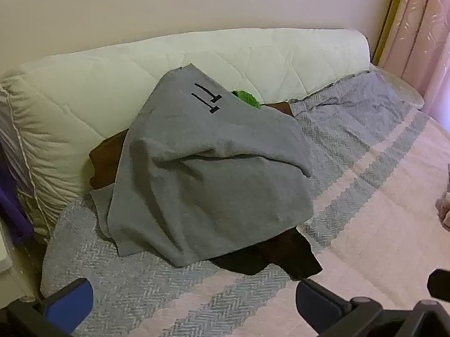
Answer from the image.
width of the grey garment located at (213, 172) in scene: 34 cm
